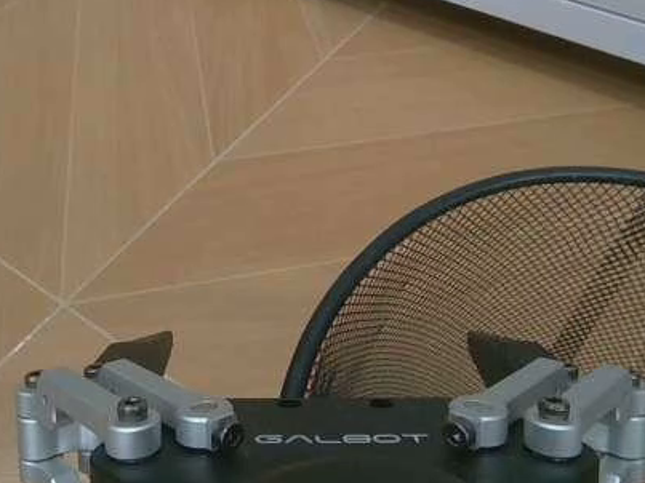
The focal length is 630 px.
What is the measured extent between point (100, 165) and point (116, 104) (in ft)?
0.30

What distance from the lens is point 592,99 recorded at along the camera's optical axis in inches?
27.05

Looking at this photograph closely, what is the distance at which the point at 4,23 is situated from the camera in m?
0.75

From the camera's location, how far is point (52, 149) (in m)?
0.62

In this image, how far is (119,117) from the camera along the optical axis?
0.65 metres

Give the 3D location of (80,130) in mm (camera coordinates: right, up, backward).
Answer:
(-252, 116, -634)

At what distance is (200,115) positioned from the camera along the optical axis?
2.144 feet

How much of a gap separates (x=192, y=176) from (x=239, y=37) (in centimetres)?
23.2

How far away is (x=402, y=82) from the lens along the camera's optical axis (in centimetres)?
69.5

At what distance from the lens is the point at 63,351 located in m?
0.48

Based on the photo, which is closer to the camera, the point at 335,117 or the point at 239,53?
the point at 335,117

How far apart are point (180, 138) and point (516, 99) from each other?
36.3 cm

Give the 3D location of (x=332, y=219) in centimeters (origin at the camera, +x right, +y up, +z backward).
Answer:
(0.8, 2.0, -57.2)

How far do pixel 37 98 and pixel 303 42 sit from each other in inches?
12.22

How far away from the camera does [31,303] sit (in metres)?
0.51

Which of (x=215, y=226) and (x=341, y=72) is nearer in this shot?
(x=215, y=226)

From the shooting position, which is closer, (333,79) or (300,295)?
(300,295)

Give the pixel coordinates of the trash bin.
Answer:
(575, 288)
